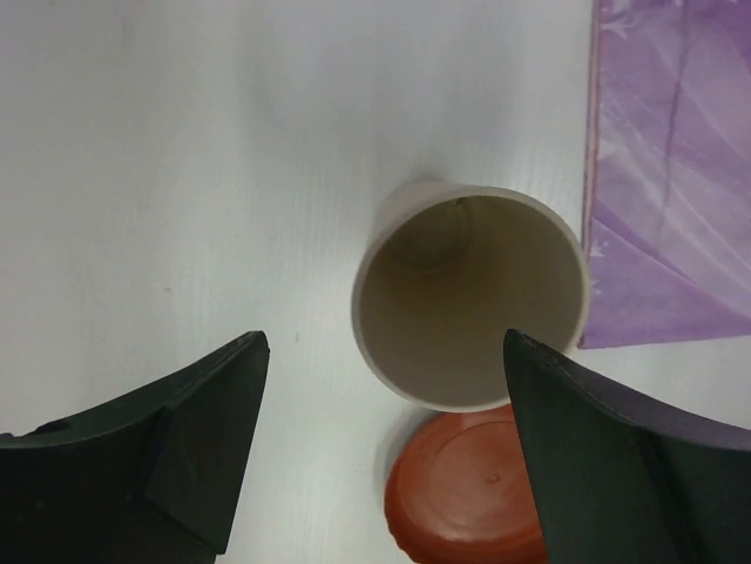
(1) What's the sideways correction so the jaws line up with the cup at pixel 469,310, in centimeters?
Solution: Right by 4.4 centimeters.
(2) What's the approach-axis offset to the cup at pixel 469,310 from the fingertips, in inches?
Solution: 2.3 inches.
